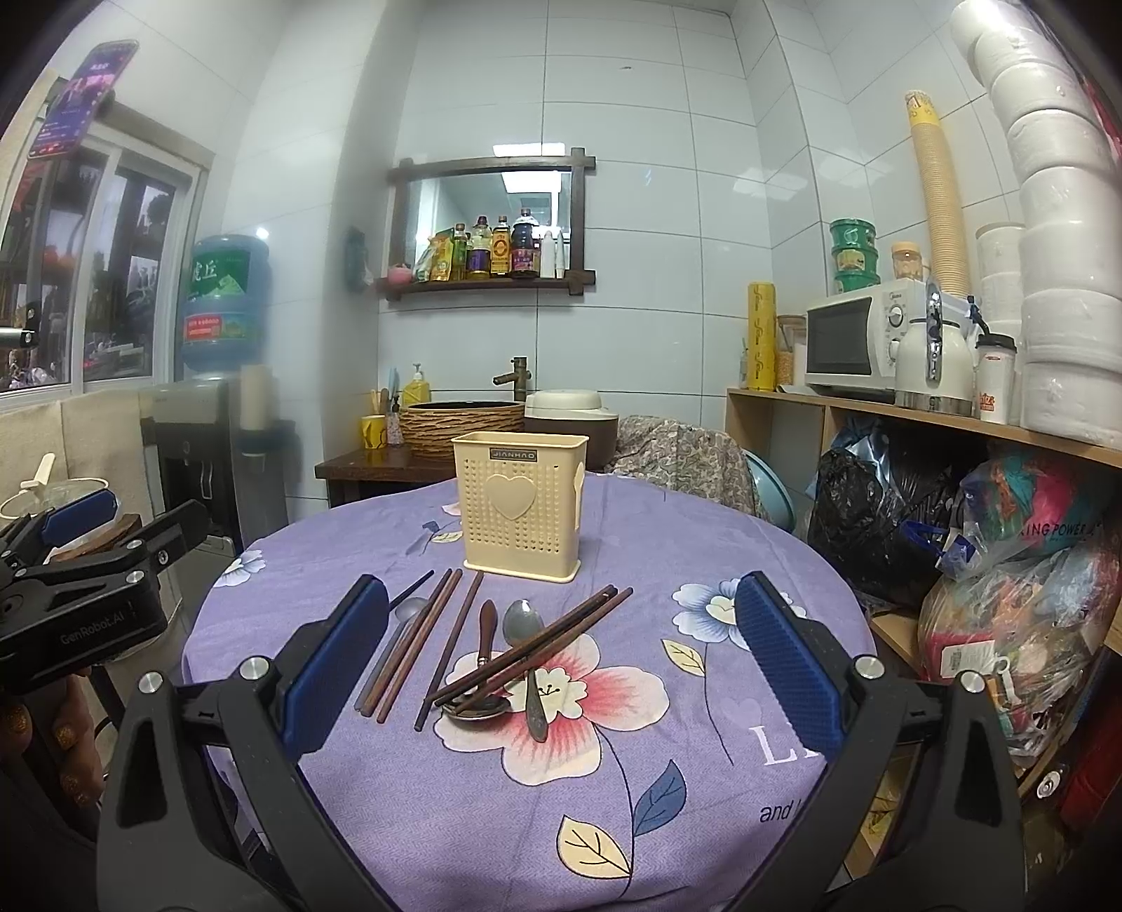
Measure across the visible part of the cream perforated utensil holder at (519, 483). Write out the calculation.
Physical size ≈ 13.6 cm
Edge pixels: (459, 500), (579, 509)
Size in pixels = √((579 - 459)² + (509 - 500)²) = 120 px
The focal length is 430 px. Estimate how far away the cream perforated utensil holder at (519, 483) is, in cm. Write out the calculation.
Distance = focal length · physical size / size in pixels = 430 · 13.6 / 120 = 48.7 cm
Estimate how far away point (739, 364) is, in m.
1.477
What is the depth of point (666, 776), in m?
0.199
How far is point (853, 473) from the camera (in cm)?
70.8
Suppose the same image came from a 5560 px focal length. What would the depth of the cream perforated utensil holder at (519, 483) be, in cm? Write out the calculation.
Distance = focal length · physical size / size in pixels = 5560 · 13.6 / 120 = 630.1 cm
